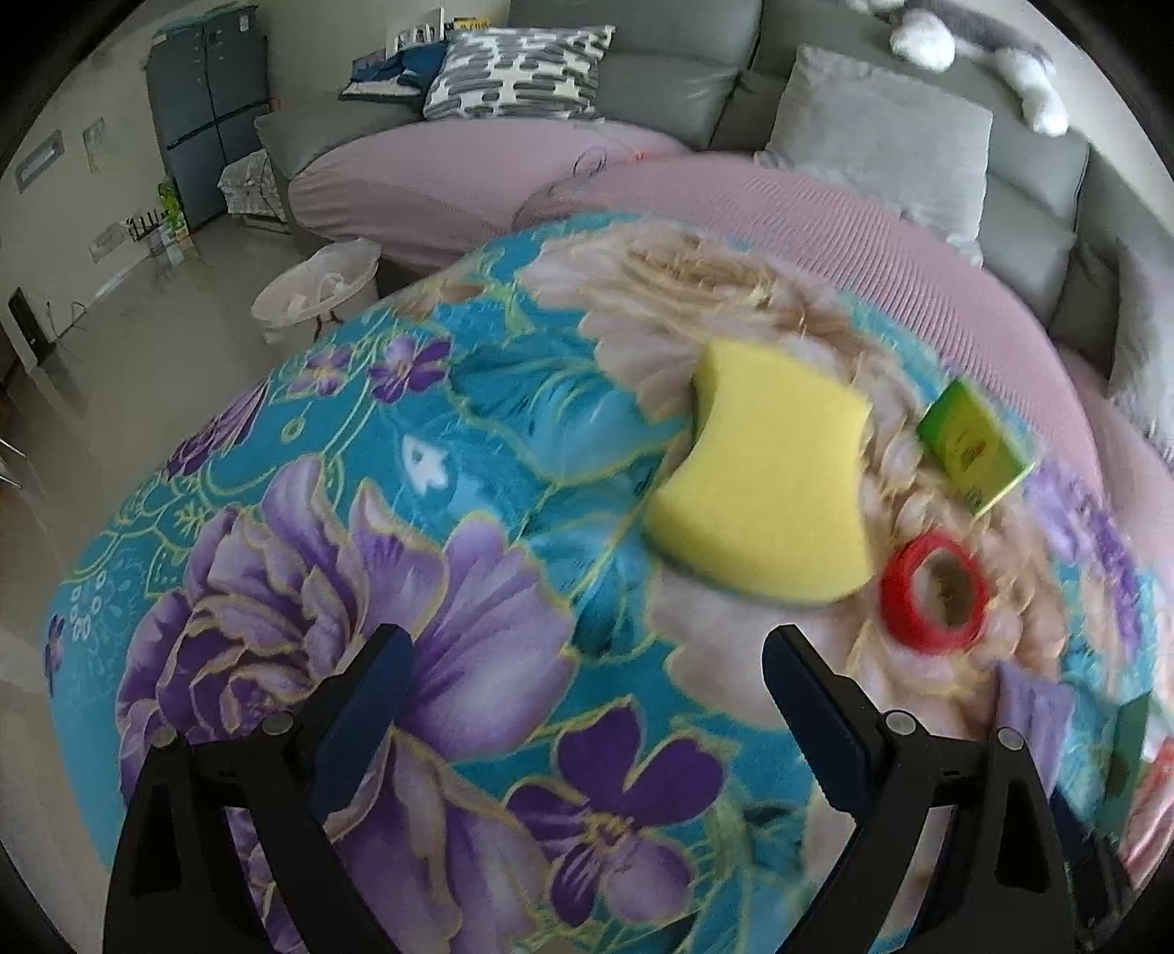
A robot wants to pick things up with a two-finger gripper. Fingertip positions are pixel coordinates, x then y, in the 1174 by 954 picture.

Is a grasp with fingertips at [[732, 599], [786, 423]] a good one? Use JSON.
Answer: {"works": false, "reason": "finger_hits_object"}

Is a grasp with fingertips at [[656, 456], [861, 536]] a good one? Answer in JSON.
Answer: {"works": true}

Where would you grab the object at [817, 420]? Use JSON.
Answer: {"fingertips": [[662, 453], [859, 484]]}

